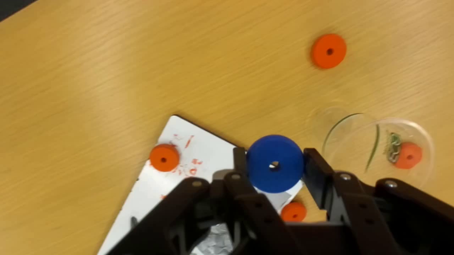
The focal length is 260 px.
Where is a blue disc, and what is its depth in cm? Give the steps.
Position in the image: (275, 159)
Endpoints: (271, 135), (280, 192)
Apparent span = √((280 - 271)² + (192 - 135)²) = 58 px
Actual span ≈ 3.8 cm
Distance from the camera = focal length · actual span / apparent span = 260 · 3.8 / 58 = 17.0 cm
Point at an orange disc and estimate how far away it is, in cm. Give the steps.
Position in the image: (330, 46)
Endpoints: (311, 51), (345, 51)
Apparent span = 345 - 311 = 34 px
Actual span ≈ 3.7 cm
Distance from the camera = focal length · actual span / apparent span = 260 · 3.7 / 34 = 28.3 cm
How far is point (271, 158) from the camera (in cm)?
16.5
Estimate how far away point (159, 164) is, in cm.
33.1
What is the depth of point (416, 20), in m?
0.282
